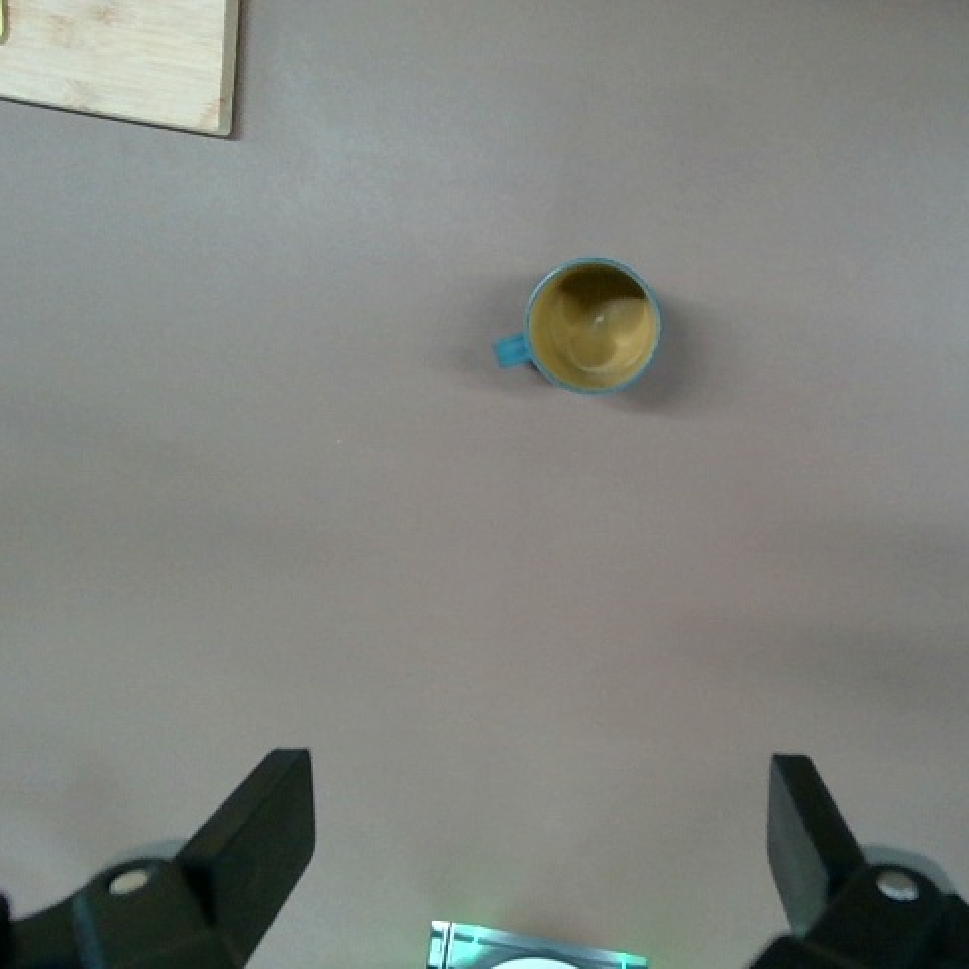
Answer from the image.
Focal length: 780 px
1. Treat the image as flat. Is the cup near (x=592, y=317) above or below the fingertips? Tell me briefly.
In the image, the cup near (x=592, y=317) is above the fingertips.
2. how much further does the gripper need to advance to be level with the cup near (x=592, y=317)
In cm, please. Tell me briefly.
Approx. 41.9 centimeters.
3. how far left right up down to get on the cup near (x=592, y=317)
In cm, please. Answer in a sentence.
I'd say 0.9 centimeters right and 13.5 centimeters up.
